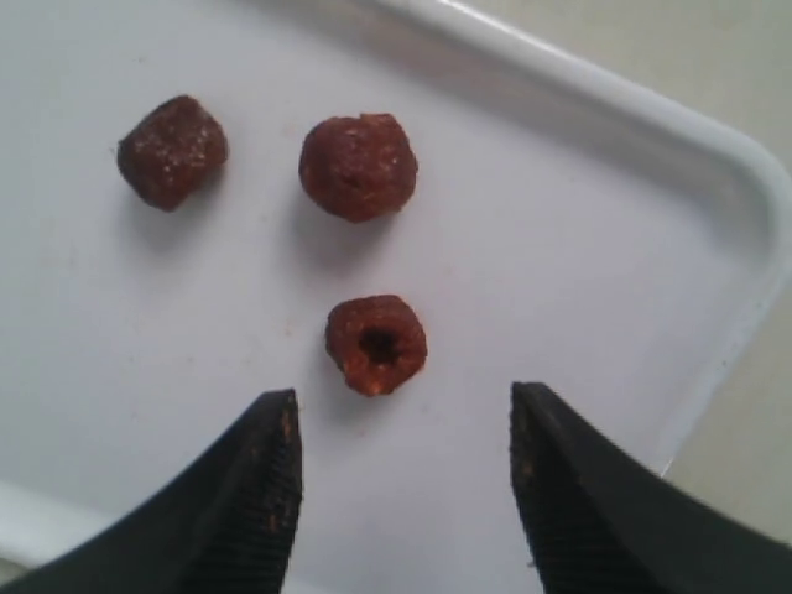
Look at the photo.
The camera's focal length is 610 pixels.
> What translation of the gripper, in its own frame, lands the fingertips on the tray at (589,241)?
right 0.051 metres / up 0.021 metres / forward 0.056 metres
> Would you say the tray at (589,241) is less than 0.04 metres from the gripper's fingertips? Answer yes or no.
no
